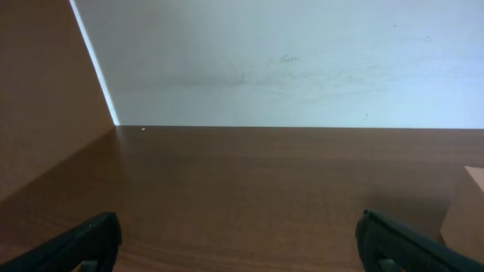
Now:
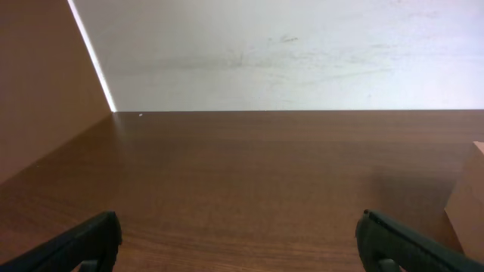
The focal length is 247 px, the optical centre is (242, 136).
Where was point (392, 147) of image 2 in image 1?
[389, 166]
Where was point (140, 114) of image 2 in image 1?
[142, 128]
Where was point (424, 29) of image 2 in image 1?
[419, 52]
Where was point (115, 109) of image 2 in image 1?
[118, 123]
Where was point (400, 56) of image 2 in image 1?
[396, 77]
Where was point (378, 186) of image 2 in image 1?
[375, 205]
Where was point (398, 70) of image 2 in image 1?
[394, 90]
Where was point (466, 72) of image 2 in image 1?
[460, 93]
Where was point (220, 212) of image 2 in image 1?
[221, 230]
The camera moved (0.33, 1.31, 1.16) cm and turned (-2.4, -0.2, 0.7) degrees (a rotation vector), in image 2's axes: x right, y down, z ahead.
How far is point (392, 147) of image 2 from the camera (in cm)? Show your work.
Same point in image 1: (389, 166)
Lens distortion: small
Without the rotation = (389, 166) rotated by (2.4, 0.2, -0.7) degrees = (390, 154)
Shift in y = 154 − 147 = 7 px, too small to triangulate
Depth by eye ≈ 43.8 cm
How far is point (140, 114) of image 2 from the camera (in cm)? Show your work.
Same point in image 1: (142, 128)
Lens distortion: small
Without the rotation = (142, 128) rotated by (2.4, 0.2, -0.7) degrees = (143, 119)
Shift in y = 119 − 114 = 5 px, too small to triangulate
Depth by eye ≈ 70.1 cm
